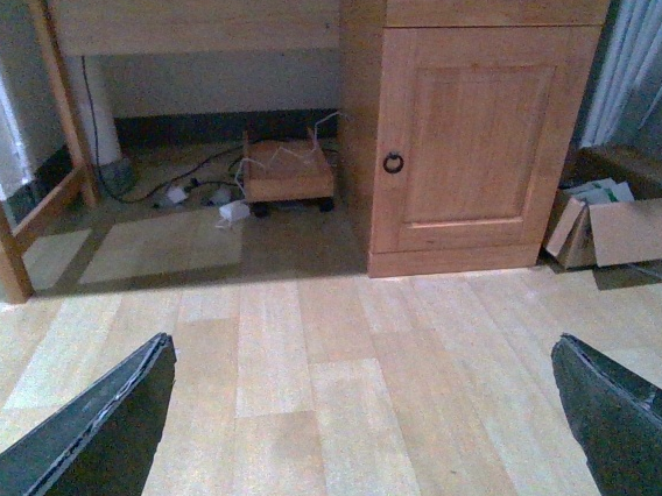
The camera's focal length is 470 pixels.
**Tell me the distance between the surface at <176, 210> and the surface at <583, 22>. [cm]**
108.6 centimeters

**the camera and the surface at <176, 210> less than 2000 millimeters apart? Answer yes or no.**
Yes

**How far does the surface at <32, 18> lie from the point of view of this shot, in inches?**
43.2 inches

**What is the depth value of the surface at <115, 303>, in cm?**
99.4 centimeters

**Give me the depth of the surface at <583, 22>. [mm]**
838 millimeters

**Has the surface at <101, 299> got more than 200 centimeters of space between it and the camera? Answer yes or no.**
No

